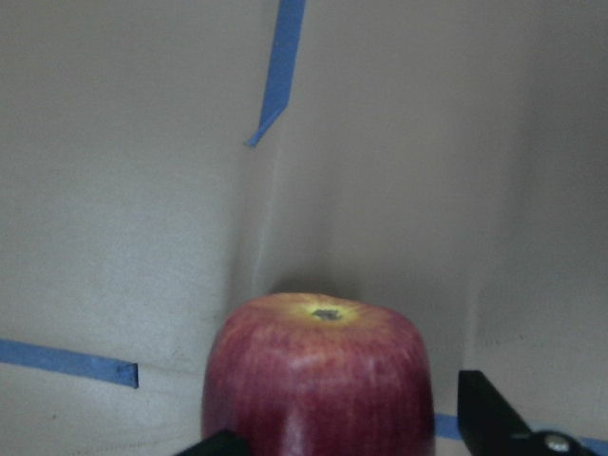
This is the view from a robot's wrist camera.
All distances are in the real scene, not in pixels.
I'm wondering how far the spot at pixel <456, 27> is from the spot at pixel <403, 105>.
Approximately 36 mm
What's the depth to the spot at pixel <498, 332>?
Approximately 179 mm
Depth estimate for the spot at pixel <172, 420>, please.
Approximately 184 mm
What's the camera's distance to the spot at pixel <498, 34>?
Approximately 171 mm
